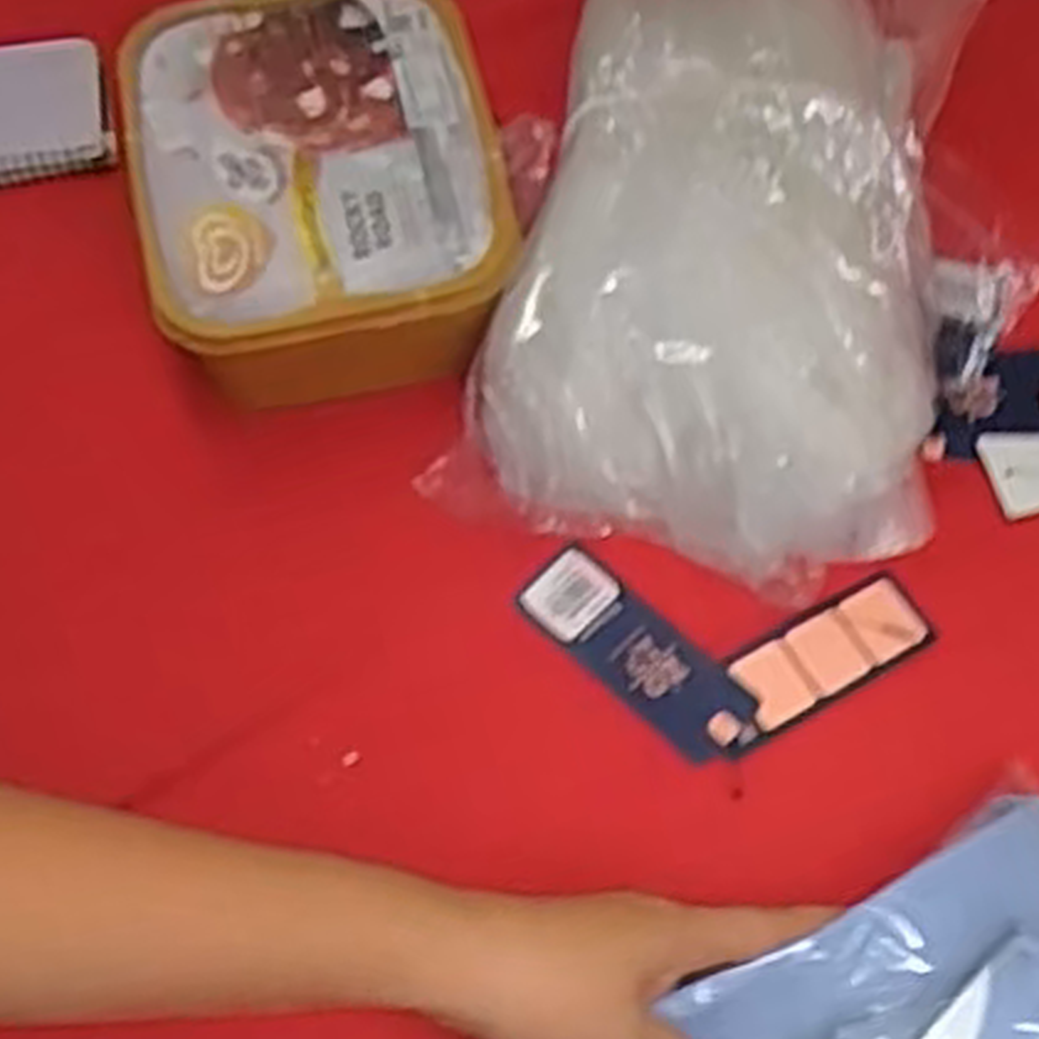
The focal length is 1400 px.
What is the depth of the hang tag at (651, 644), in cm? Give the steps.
Opposite edges: (539, 571), (748, 752)
Actual span ≈ 12.9 cm
Span in pixels = √((748 - 539)² + (752 - 571)²) = 276 px
Distance = focal length · actual span / span in pixels = 1400 · 12.9 / 276 = 65.4 cm
